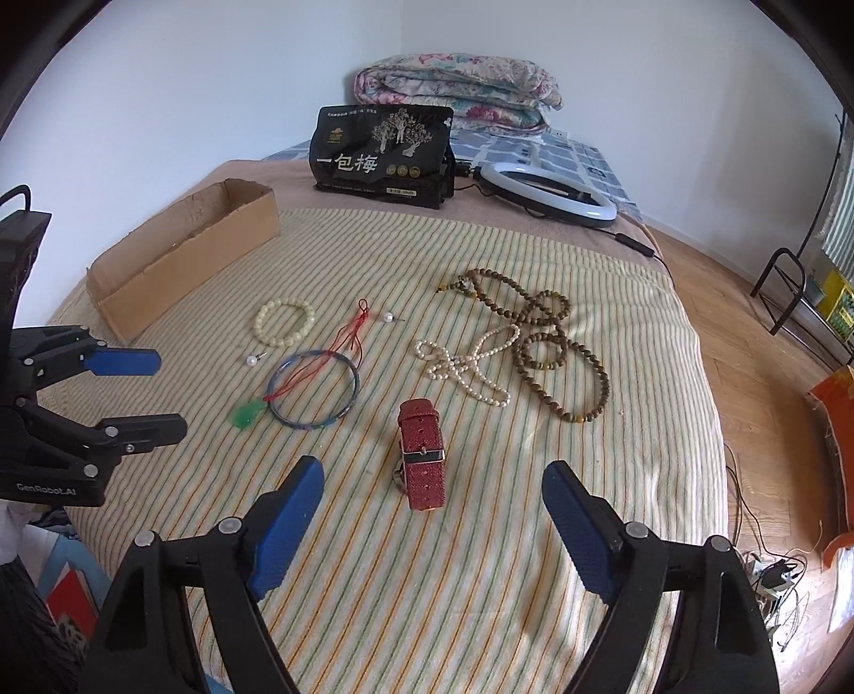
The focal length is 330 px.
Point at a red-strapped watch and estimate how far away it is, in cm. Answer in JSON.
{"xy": [424, 453], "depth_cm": 15.3}
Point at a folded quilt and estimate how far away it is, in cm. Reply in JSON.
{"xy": [460, 89], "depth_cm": 83.1}
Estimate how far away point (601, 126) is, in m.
1.064
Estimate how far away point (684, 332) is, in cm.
29.5
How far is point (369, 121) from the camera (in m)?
0.384
